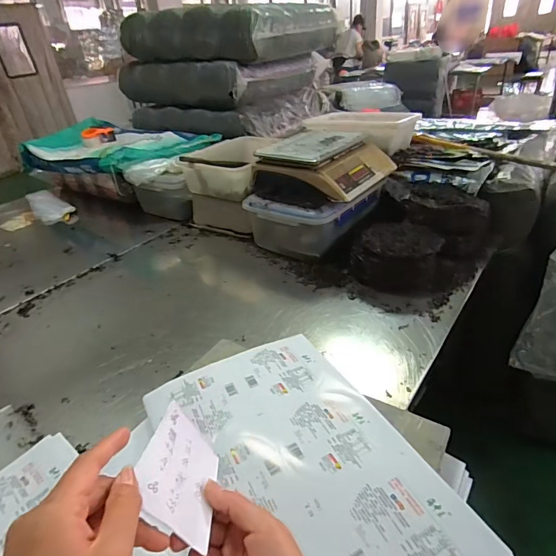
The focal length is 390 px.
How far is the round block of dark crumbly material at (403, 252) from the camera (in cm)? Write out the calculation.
Endpoints: (350, 252), (439, 252)
True size ≈ 23.7 cm
Size in pixels = 439 − 350 = 89 px
Depth = focal length × true size / size in pixels = 390 × 23.7 / 89 = 103.9 cm
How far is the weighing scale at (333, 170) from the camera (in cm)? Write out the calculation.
Endpoints: (254, 157), (396, 168)
True size ≈ 43.4 cm
Size in pixels = √((396 − 254)² + (168 − 157)²) = 142 px
Depth = focal length × true size / size in pixels = 390 × 43.4 / 142 = 119.2 cm
